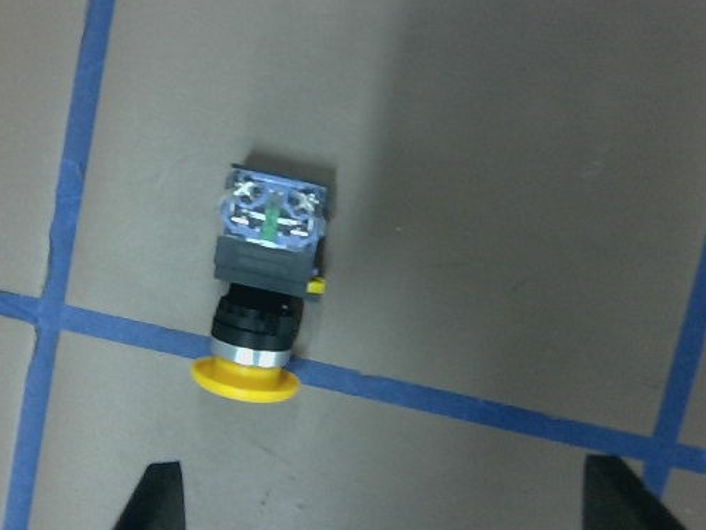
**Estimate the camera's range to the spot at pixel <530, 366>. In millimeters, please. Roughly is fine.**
Somewhere near 257 mm.

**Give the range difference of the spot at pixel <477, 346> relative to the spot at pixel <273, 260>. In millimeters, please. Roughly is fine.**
The gap is 38 mm.

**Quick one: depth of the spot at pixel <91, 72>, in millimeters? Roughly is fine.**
It's about 235 mm away.

